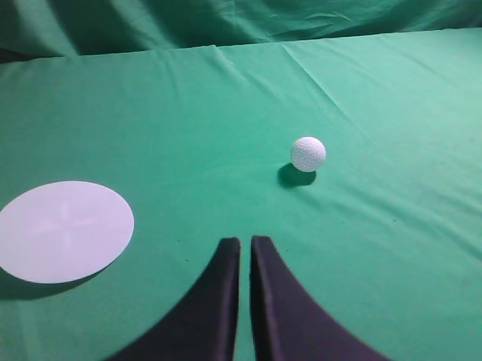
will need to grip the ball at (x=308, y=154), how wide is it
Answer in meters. 0.039 m.
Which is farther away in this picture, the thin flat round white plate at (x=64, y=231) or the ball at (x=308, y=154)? The ball.
